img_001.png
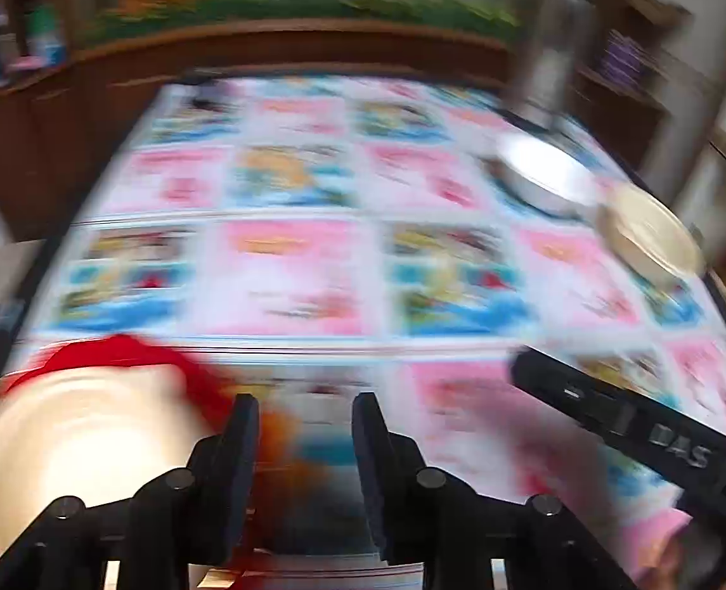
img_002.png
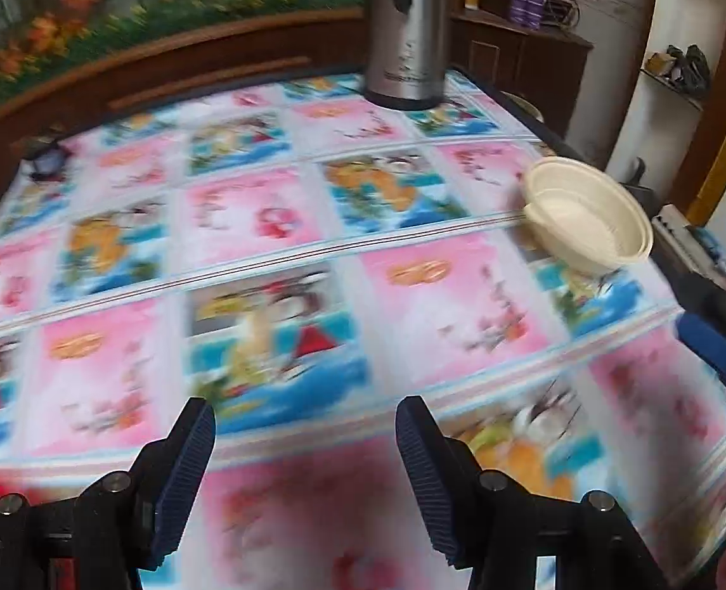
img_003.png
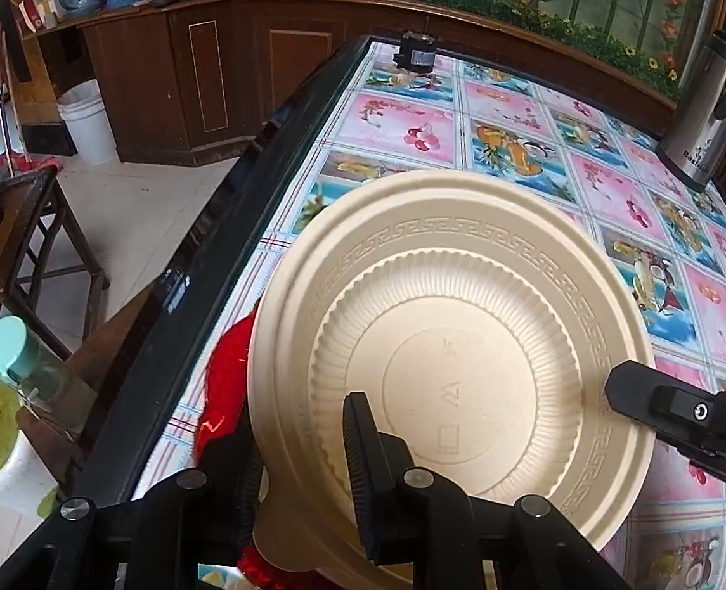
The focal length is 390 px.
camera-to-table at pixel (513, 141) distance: 437 mm
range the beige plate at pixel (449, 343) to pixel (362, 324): 38 mm
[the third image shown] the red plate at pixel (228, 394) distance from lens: 163 mm
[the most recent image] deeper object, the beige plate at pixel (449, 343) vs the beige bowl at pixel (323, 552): the beige plate
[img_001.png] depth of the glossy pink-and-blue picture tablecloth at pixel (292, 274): 313 mm
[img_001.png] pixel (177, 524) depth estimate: 61 mm
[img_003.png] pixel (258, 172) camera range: 336 mm
